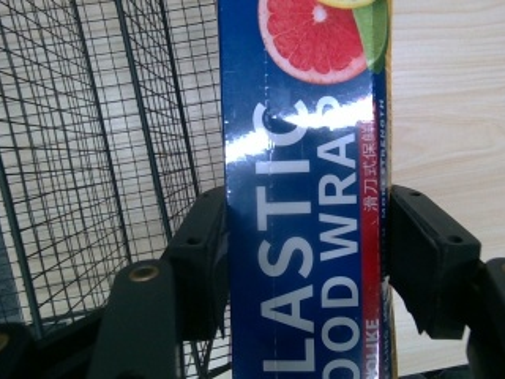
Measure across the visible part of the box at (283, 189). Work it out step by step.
Physical span ≈ 3.9 cm
Opposite edges: (226, 192), (384, 186)
Apparent span = sqrt((384 - 226)^2 + (192 - 186)^2) = 158 px
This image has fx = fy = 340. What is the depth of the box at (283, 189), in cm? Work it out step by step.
Depth = focal length * physical span / apparent span = 340 * 3.9 / 158 = 8.4 cm
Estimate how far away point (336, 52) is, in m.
0.081
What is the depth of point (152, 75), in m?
0.311
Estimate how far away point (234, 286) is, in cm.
8.5
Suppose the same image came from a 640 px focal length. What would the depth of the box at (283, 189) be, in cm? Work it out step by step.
Depth = focal length * physical span / apparent span = 640 * 3.9 / 158 = 15.8 cm
